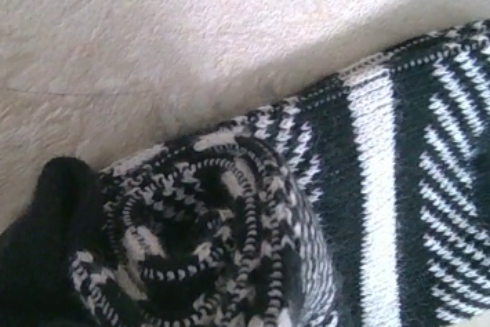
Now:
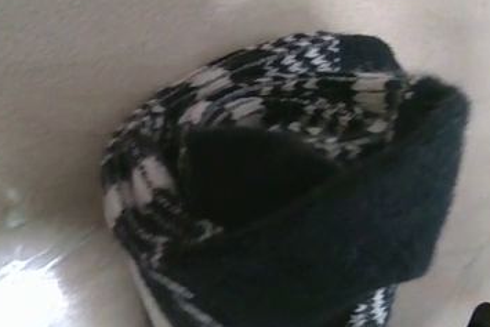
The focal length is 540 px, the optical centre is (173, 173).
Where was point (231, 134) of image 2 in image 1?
moved
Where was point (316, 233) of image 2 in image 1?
moved
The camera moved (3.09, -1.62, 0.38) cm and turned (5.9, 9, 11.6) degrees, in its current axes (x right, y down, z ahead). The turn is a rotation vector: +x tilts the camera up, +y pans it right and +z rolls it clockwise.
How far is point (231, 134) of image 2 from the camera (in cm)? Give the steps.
In image 1: it moved, so can't triangulate
Depth ~ 9.2 cm
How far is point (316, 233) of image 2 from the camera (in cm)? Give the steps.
In image 1: it moved, so can't triangulate
Depth ~ 7.9 cm
